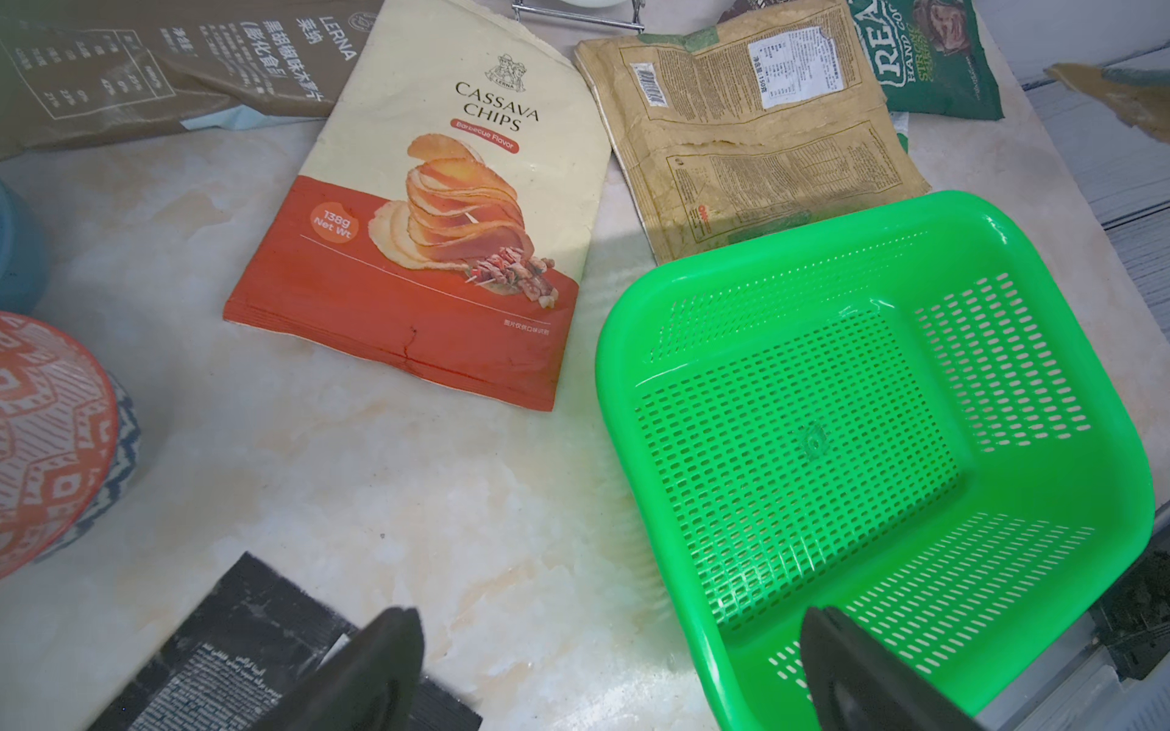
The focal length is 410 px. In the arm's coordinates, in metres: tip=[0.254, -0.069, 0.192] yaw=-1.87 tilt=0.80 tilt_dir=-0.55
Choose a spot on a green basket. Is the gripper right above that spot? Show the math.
Green basket: pixel (875, 435)
Spot straight below the gripper: (529, 556)
Gap right in the picture ≈ 0.286 m
Gap up in the picture ≈ 0.084 m
Picture right, in the arm's axes = (cos(yaw), sin(yaw)) = (cos(-1.87), sin(-1.87)) = (-0.295, -0.956)
Picture up, in the arm's axes = (-sin(yaw), cos(yaw)) = (0.956, -0.295)
Move = gap right × picture right + gap up × picture up = 0.286 × (-0.295, -0.956) + 0.084 × (0.956, -0.295) = (-0.004, -0.298) m
Target = tip + move = (0.254, -0.069) + (-0.004, -0.298) = (0.250, -0.367) m
Length of the move = √((-0.004)² + (-0.298)²) = 0.298 m
Lined up (within 0.02 m)? 0.298 ≥ 0.02, so no
